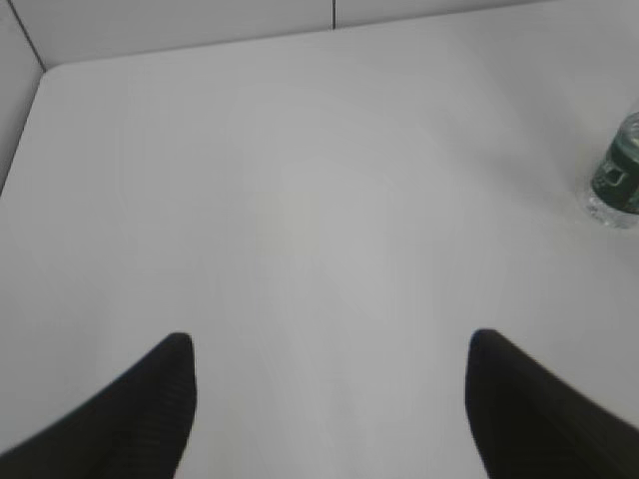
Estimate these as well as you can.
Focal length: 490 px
What's the along-axis gap between the gripper tips and the cestbon bottle at (616, 180) (cm)?

29.1 centimetres.

In image terms, is the cestbon bottle at (616, 180) left of the end effector? Answer yes or no.

No.

